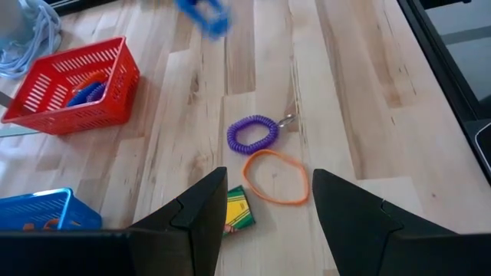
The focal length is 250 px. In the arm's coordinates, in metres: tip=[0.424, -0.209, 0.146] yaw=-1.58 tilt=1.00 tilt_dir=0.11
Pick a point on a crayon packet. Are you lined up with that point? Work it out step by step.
Crayon packet: at (238, 211)
Spot straight below the gripper: (286, 249)
Gap right in the image ≈ -0.039 m
Gap up in the image ≈ 0.030 m
Image right, in the arm's axes = (cos(yaw), sin(yaw)) = (cos(-1.58), sin(-1.58)) = (-0.009, -1.000)
Image up, in the arm's axes = (-sin(yaw), cos(yaw)) = (1.000, -0.009)
Move = gap right · image right + gap up · image up = -0.039 · (-0.009, -1.000) + 0.030 · (1.000, -0.009) = (0.030, 0.039) m
Goal = tip + move = (0.424, -0.209) + (0.030, 0.039) = (0.454, -0.170) m
Length of the move = √(0.030² + 0.039²) = 0.049 m
Lined up (within 0.02 m)? 0.049 ≥ 0.02, so no
